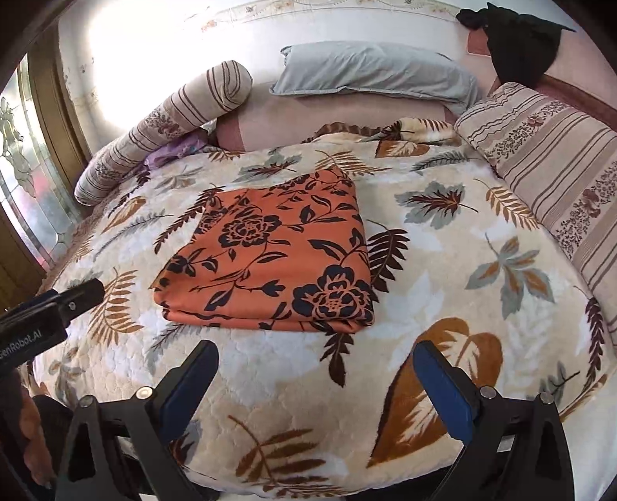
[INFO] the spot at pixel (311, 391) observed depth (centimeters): 19
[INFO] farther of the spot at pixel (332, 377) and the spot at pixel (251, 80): spot at pixel (251, 80)
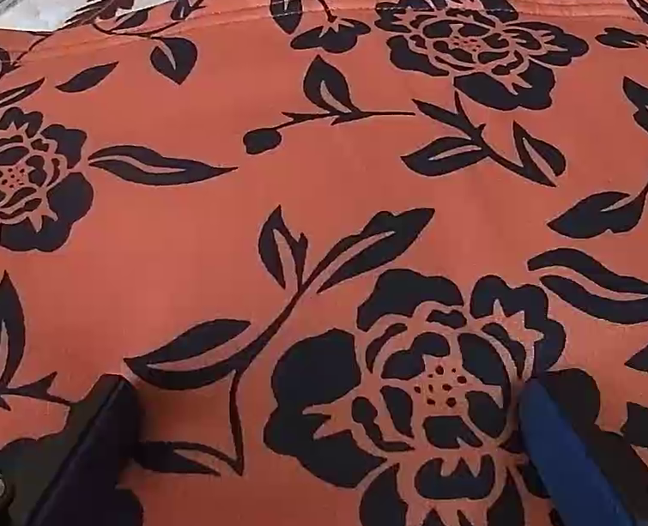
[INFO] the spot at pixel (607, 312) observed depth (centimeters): 11
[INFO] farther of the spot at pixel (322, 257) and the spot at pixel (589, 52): spot at pixel (589, 52)
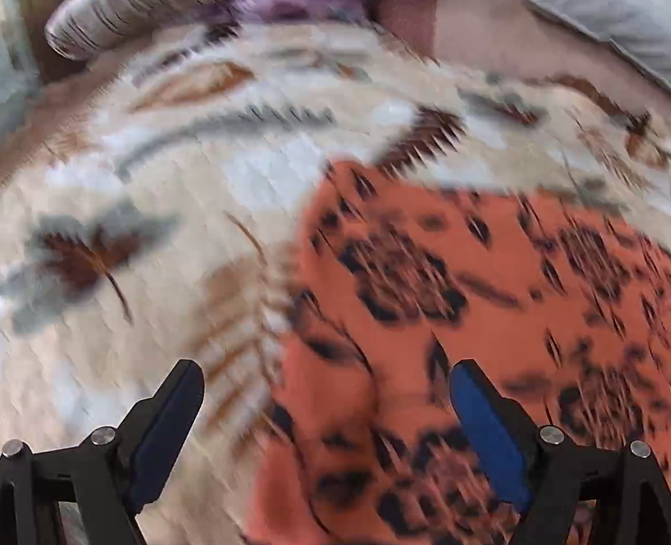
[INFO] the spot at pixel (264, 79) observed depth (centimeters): 38
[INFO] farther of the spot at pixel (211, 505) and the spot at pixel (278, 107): spot at pixel (278, 107)
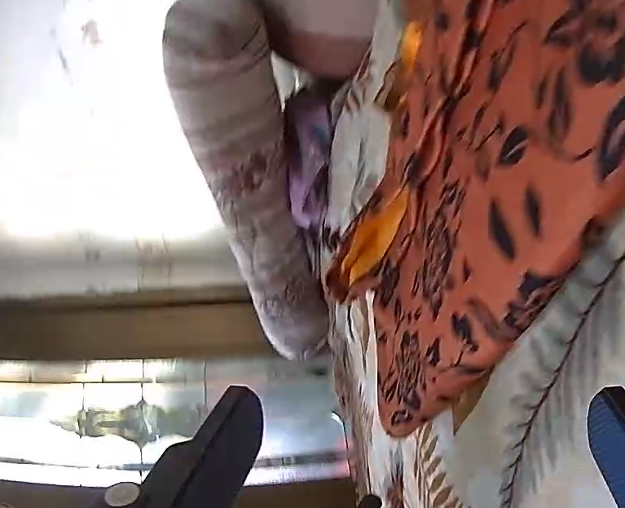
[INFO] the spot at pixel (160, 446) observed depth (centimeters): 124
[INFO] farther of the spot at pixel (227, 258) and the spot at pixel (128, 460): spot at pixel (227, 258)
